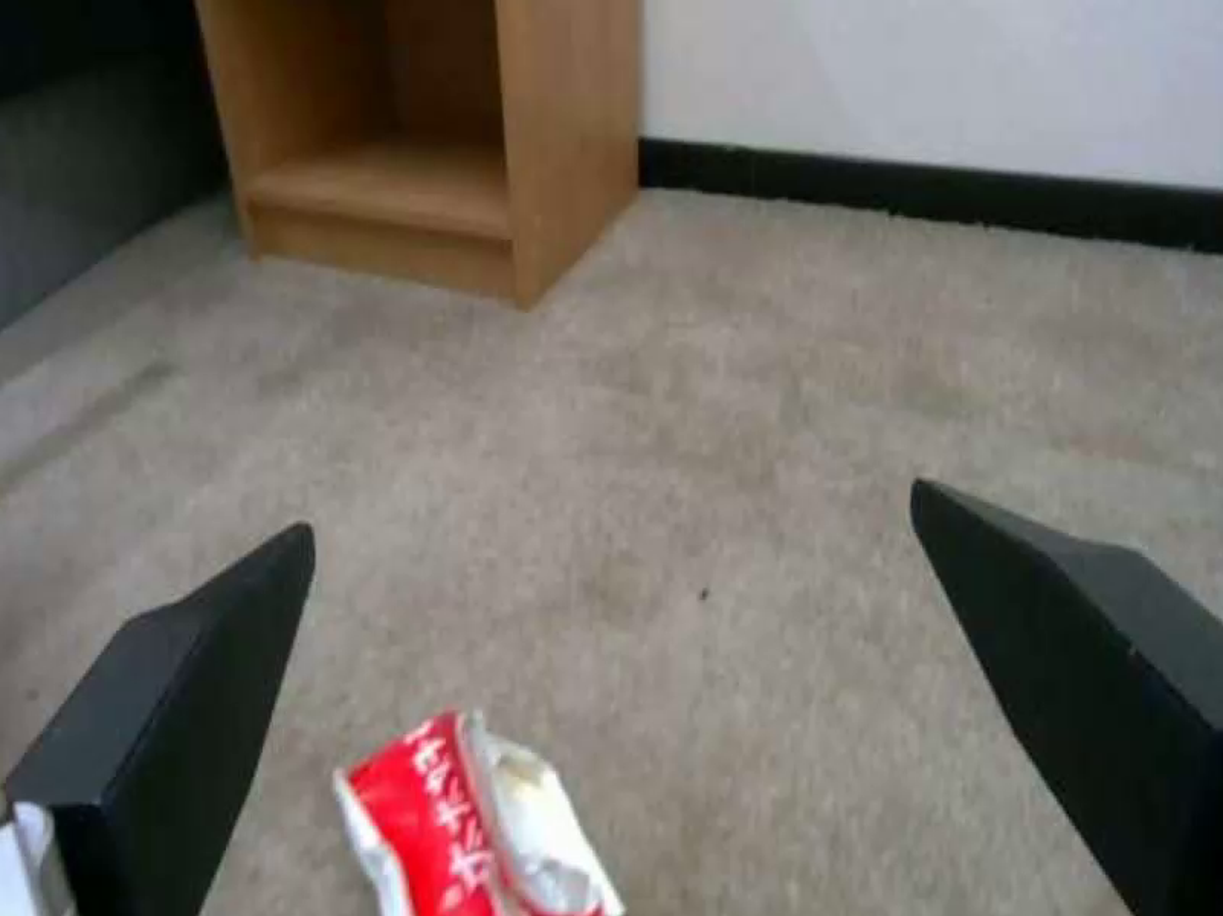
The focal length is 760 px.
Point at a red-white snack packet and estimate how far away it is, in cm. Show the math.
Pixel: (496, 899)
Opposite edges: (378, 899), (584, 836)
Size in pixels = √((584 - 378)² + (899 - 836)²) = 215 px
True size ≈ 9.4 cm
Distance from the camera = focal length × true size / size in pixels = 760 × 9.4 / 215 = 33.2 cm
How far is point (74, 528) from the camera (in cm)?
56.3
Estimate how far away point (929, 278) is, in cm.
75.9
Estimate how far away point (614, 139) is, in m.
0.894
